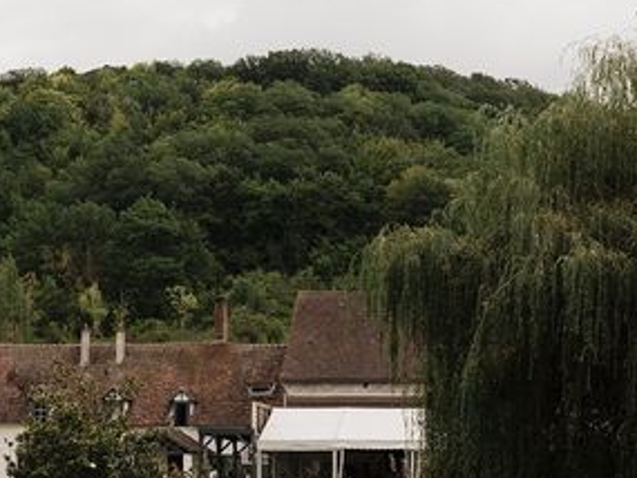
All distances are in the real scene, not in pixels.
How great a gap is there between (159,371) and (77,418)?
19.2 meters

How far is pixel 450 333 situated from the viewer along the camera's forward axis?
68.4ft

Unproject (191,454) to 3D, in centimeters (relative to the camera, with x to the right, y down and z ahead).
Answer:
(-385, 654, 4490)

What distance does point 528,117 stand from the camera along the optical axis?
23431 mm

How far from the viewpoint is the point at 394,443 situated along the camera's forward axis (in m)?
40.5

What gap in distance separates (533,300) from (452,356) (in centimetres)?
190

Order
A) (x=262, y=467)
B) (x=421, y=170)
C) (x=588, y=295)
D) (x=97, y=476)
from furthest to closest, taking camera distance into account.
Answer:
(x=421, y=170), (x=262, y=467), (x=97, y=476), (x=588, y=295)

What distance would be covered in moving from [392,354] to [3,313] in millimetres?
58403

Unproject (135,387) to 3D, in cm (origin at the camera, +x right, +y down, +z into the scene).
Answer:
(-404, 328, 3268)

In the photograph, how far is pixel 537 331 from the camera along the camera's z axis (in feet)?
63.7

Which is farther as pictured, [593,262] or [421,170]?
[421,170]

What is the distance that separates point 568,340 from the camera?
19.6 meters

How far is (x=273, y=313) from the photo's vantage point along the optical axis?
77.4 metres

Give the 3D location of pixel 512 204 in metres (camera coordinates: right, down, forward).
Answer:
(2.68, -0.47, 20.94)

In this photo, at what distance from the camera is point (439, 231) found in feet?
68.9

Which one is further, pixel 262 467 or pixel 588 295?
pixel 262 467

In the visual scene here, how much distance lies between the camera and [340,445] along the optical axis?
40.5 m

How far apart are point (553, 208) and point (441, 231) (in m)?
1.55

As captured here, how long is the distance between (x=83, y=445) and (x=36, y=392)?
2878 mm

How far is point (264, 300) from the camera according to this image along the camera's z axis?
79.0 metres

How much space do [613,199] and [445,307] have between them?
2719mm

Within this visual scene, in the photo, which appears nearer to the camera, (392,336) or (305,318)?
(392,336)

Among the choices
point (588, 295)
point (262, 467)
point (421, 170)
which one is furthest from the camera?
point (421, 170)
